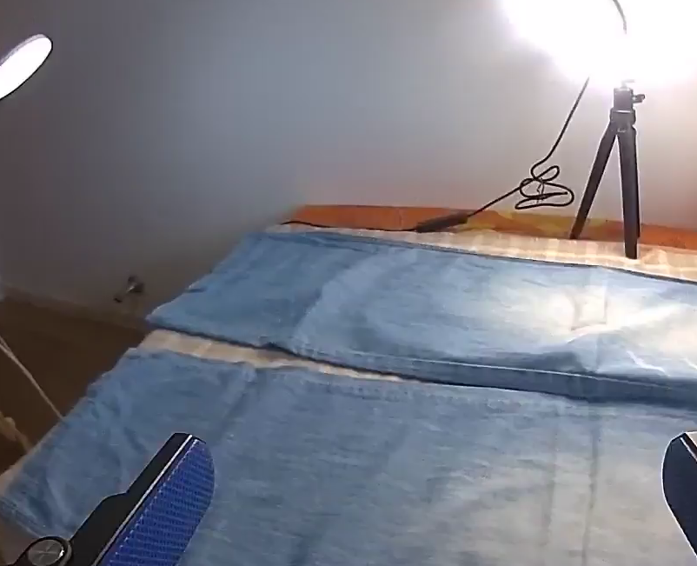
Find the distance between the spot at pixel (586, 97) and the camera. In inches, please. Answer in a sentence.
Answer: It's roughly 22.1 inches from the lens.
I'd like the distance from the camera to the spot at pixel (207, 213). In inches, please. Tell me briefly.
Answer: Roughly 37.5 inches from the viewpoint.
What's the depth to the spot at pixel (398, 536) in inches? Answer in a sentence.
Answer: The depth is 11.9 inches.
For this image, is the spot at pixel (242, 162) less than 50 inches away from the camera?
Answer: yes
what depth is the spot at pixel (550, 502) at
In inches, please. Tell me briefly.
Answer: 11.8 inches from the camera.
